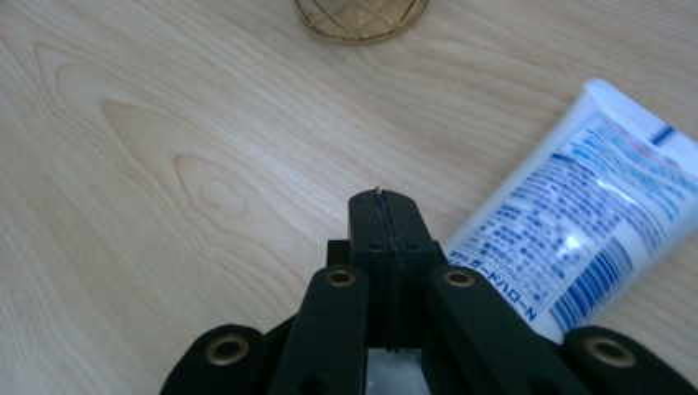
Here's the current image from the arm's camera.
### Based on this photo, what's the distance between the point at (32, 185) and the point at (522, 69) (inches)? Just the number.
8.9

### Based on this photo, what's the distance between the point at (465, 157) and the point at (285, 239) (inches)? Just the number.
3.1

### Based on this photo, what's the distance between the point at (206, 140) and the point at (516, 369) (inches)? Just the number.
5.9

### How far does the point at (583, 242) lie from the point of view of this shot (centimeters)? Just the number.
9.9

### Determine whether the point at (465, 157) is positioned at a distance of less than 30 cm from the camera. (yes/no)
Yes

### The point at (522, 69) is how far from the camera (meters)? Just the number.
0.158

